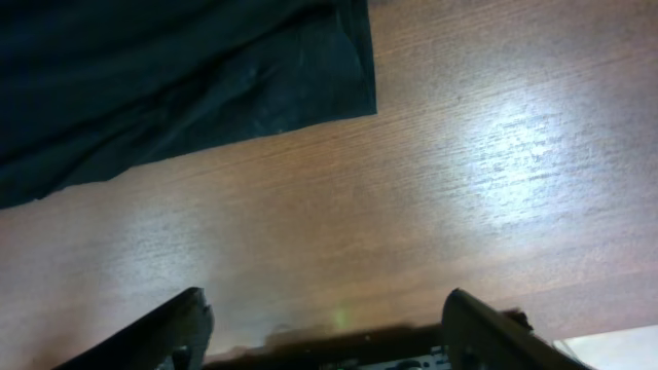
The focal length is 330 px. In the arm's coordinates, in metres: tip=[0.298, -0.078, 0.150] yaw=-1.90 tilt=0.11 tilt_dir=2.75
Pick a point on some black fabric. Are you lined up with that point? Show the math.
Black fabric: pixel (145, 81)
Where the gripper would land: (329, 121)
Error right in the image: about -0.121 m
Error up in the image: about 0.024 m
Image right, in the arm's axes = (cos(yaw), sin(yaw)) = (cos(-1.90), sin(-1.90)) = (-0.323, -0.946)
Image up, in the arm's axes = (-sin(yaw), cos(yaw)) = (0.946, -0.323)
Move = error right * image right + error up * image up = -0.121 * (-0.323, -0.946) + 0.024 * (0.946, -0.323) = (0.062, 0.107) m
Target = tip + move = (0.298, -0.078) + (0.062, 0.107) = (0.360, 0.029) m
Distance to move = sqrt(0.062^2 + 0.107^2) = 0.124 m
Lined up (within 0.02 m)? 0.124 >= 0.02, so no
